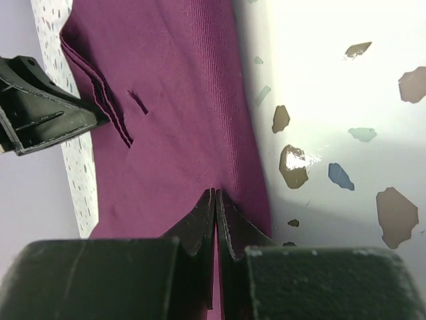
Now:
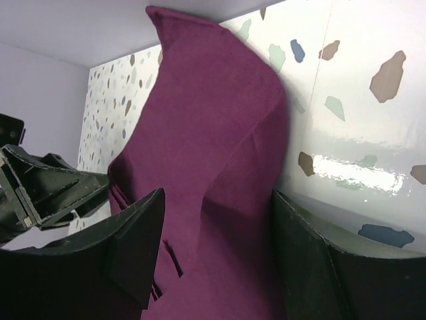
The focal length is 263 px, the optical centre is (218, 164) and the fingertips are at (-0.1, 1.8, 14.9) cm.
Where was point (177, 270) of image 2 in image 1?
[143, 111]
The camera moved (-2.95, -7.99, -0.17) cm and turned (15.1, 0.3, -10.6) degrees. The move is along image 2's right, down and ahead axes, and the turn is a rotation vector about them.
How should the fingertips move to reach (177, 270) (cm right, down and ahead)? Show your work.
Same point in image 1: (143, 111)
Lens distortion: small
With the camera's turn undone = (143, 111) rotated by (-15.1, -0.3, 10.6) degrees = (148, 168)
Disparity in y = 168 - 270 = -102 px
Pixels from centre = 168 - 164 = 4 px
Depth = (focal length * move down - pixels from centre * move ahead) / disparity = (263 * (-7.99) - 4 * (-0.17)) / (-102) = (-2101.37 - (-0.68)) / (-102) = -2100.69 / (-102) = 20.6 cm
Right of the camera = (x - centre x) * depth / focal length = (177 - 218) * 20.6 / 263 = -3.2 cm
Down from the camera = (y - centre y) * depth / focal length = (270 - 164) * 20.6 / 263 = 8.3 cm
From the fingertips = (right, down, depth) - fingertips = (-3.2, 8.3, 20.6) - (-0.1, 1.8, 14.9) = (-3.1, 6.5, 5.7) cm
Between the fingers? no
